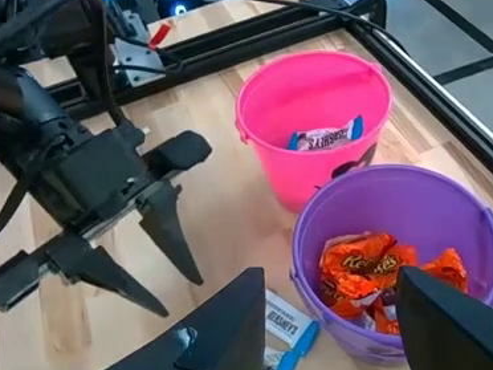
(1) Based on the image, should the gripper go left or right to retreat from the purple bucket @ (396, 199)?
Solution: left
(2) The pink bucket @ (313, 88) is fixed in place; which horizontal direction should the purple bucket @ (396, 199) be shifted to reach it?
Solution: left
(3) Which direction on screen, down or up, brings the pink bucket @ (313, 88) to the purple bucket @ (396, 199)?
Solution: down
